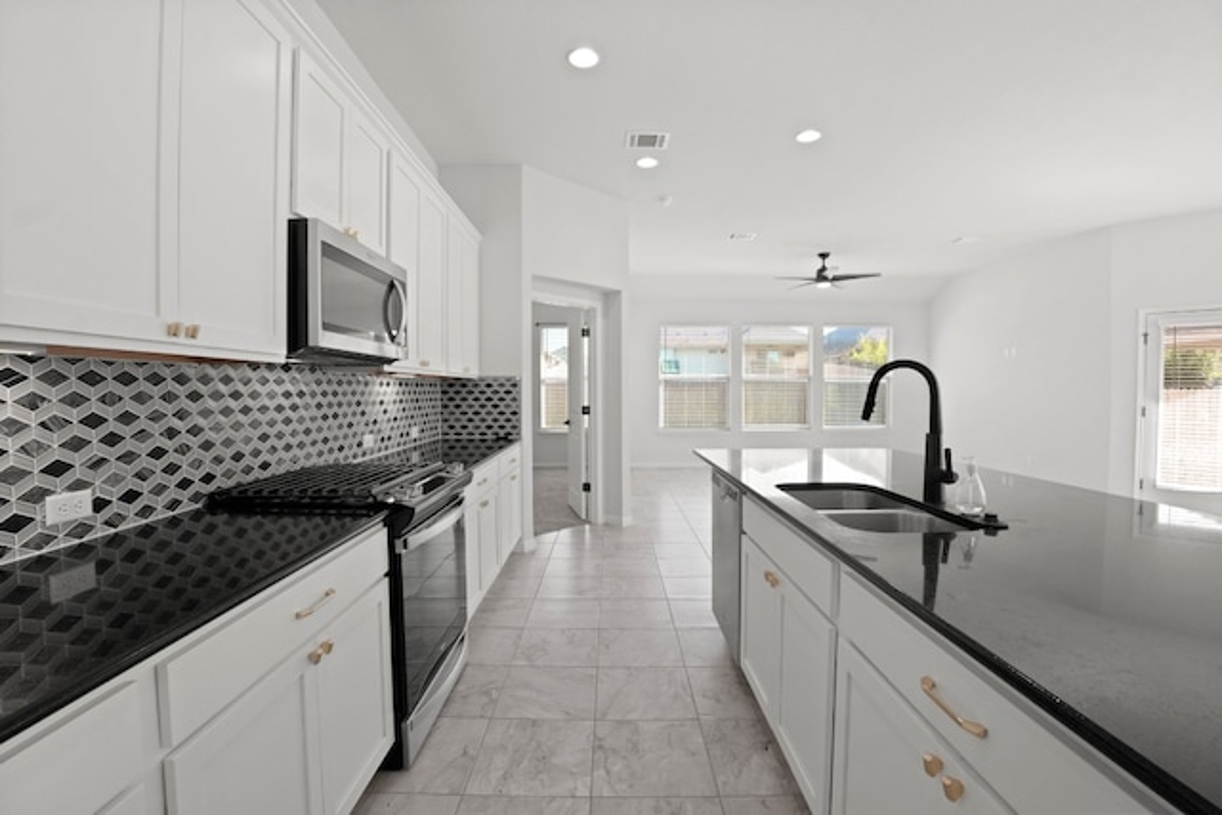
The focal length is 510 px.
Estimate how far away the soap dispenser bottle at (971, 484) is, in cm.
148.8
